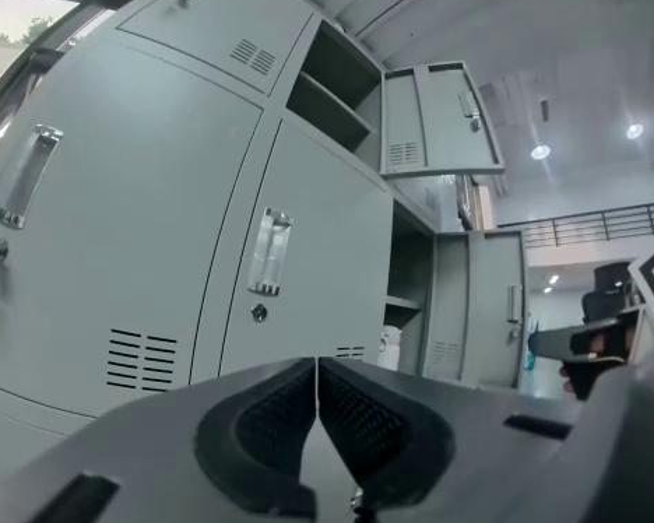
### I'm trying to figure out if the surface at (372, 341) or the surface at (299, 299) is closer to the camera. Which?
surface at (299, 299)

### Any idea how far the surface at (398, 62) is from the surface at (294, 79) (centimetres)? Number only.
150.8

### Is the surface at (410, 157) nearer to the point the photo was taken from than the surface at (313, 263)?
no

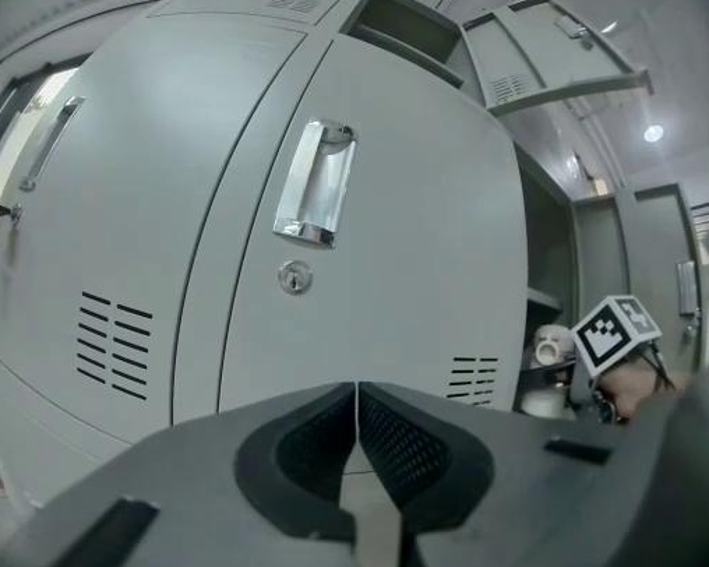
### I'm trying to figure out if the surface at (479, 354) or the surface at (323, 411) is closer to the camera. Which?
surface at (323, 411)

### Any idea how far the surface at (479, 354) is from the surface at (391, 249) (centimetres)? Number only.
13.1

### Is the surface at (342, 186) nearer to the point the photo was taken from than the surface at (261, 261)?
no

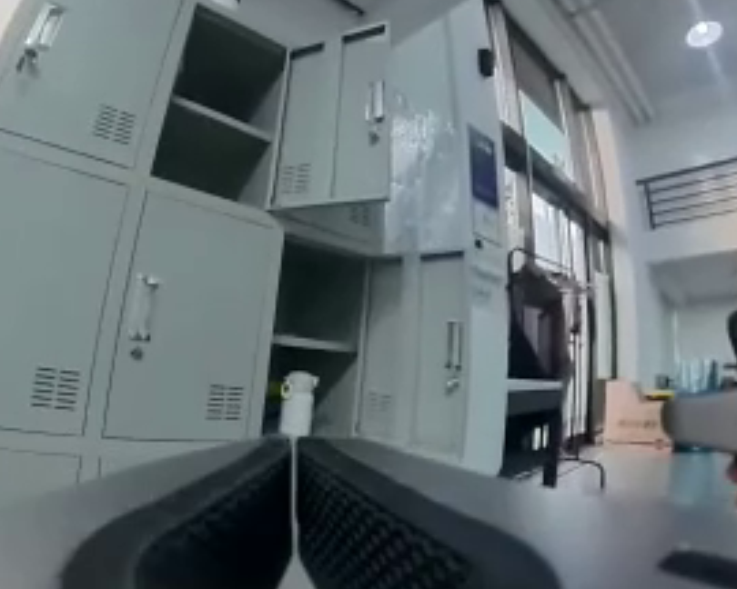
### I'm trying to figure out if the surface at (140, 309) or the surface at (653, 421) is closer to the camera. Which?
surface at (140, 309)

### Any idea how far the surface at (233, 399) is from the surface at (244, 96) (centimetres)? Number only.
77.5

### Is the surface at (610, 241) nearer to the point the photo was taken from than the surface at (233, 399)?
no

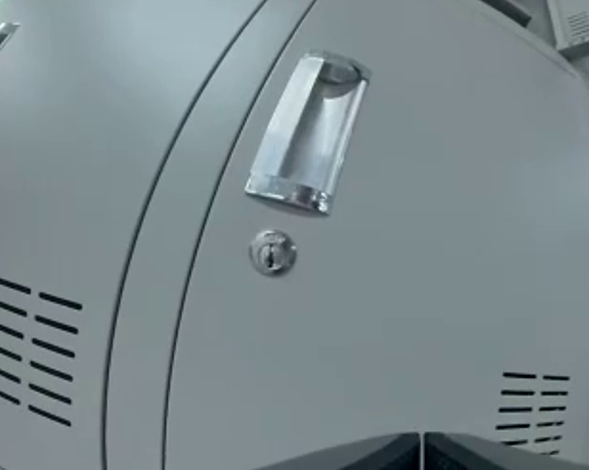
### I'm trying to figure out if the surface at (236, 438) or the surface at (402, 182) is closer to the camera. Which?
surface at (236, 438)

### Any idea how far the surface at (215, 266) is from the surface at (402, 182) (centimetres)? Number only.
10.5

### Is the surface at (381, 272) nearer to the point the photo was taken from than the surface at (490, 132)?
yes

